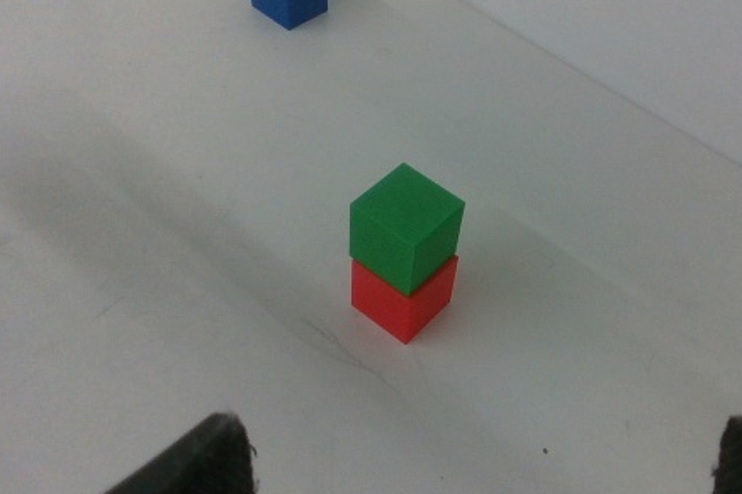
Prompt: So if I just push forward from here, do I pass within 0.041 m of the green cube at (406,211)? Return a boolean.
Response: false

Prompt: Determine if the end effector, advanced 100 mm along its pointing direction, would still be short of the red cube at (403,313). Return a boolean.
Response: true

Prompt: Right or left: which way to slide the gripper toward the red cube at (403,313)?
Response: left

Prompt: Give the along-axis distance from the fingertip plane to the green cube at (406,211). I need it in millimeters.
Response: 342 mm

